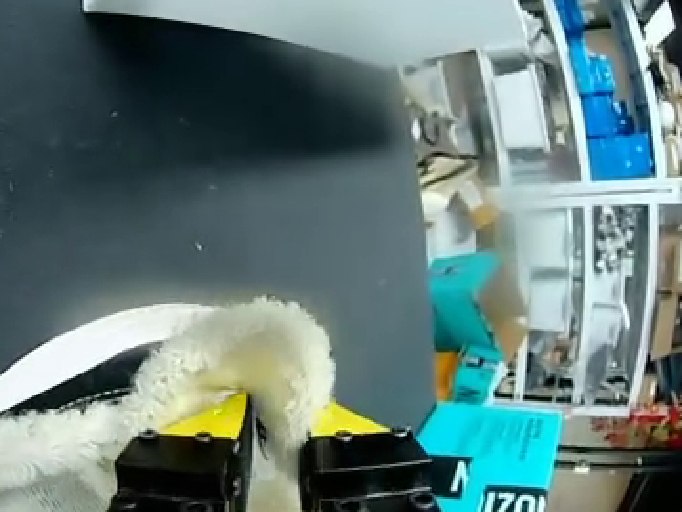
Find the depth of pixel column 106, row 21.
13 centimeters.
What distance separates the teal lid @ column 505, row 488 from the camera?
31 centimeters.
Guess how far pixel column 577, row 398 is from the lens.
198 centimeters.
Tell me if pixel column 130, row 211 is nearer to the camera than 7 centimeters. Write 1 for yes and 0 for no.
0
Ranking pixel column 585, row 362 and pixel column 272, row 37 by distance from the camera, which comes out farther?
Pixel column 585, row 362.
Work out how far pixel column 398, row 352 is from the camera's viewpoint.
36 centimeters.
